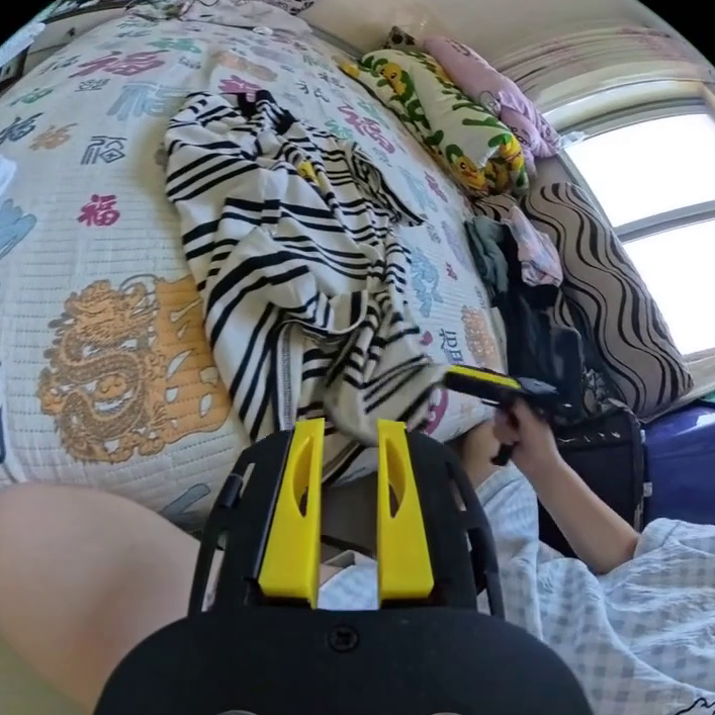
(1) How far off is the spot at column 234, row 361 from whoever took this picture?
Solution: 229mm
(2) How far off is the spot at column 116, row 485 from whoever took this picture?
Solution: 150mm
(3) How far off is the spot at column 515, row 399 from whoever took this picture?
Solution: 300mm
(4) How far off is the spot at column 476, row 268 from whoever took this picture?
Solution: 768mm
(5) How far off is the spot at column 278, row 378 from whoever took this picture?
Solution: 250mm
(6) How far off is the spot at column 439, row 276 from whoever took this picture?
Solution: 549mm
